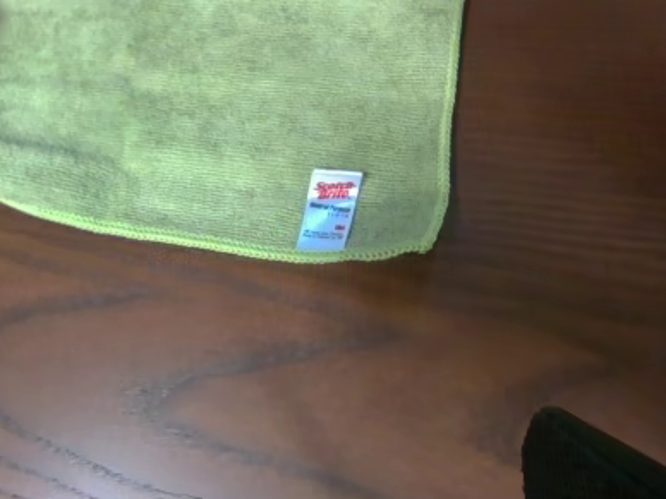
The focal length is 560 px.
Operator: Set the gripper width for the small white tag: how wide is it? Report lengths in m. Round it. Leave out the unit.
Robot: 0.02
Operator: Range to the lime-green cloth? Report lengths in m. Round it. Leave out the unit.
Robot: 0.27
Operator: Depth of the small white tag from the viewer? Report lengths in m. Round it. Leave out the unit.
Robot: 0.24
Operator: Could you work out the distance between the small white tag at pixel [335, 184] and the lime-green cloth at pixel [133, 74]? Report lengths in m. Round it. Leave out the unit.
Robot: 0.11
